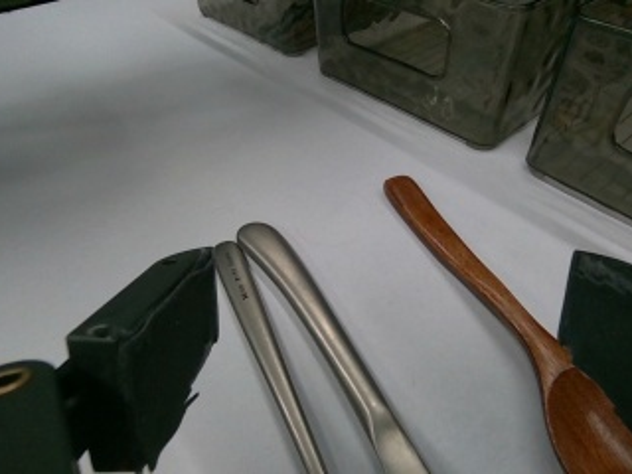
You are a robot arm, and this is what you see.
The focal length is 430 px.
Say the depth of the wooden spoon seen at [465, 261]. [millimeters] 174 millimeters
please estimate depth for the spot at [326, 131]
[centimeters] 26.2 centimeters
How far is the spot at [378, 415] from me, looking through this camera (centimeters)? 13.9 centimeters
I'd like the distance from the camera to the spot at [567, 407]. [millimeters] 125 millimeters
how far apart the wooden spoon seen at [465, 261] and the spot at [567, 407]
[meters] 0.066 meters
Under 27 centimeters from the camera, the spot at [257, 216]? Yes
